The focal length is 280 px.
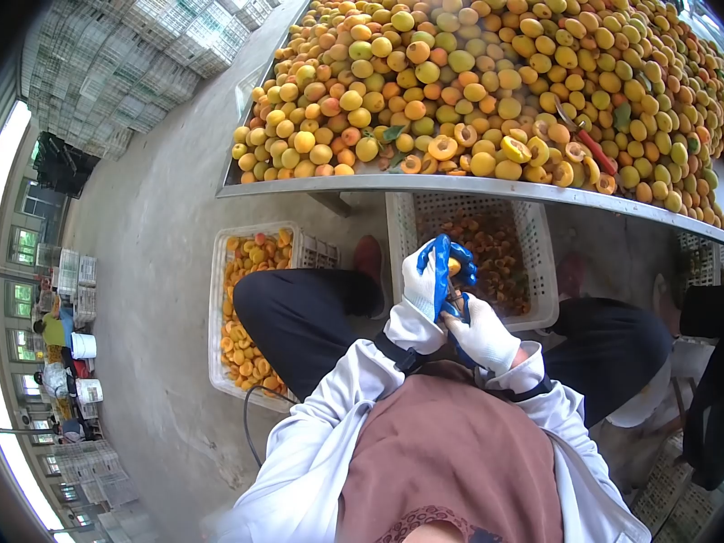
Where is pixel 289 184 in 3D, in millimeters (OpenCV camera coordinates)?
(-144, -170, 515)

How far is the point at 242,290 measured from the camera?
45.5cm

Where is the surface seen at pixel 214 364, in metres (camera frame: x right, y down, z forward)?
(-0.491, 0.306, 0.786)

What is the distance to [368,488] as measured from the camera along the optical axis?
0.19 metres

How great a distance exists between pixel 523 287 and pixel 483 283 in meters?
0.12

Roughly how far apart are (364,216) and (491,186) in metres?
0.61

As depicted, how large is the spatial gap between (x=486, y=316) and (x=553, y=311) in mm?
265

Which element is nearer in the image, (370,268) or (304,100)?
(304,100)

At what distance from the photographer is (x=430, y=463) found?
0.710 feet

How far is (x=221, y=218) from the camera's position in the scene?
1175 millimetres

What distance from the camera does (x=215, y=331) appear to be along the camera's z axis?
81.0cm

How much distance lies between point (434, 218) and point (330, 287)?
0.45m

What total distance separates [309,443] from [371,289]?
0.46m

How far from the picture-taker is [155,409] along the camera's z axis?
4.222ft

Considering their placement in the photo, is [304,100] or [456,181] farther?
[304,100]

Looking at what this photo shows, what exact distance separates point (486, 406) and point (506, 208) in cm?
65.9

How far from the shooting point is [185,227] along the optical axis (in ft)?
4.37

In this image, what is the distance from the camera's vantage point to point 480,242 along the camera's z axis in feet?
2.46

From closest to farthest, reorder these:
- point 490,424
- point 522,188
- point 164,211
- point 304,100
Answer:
1. point 490,424
2. point 522,188
3. point 304,100
4. point 164,211

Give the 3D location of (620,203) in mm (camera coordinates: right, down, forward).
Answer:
(414, -112, 290)

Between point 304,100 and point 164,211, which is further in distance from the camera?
point 164,211

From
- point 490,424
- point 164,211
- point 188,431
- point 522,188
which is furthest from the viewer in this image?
point 164,211

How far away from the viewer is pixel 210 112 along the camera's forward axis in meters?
1.40
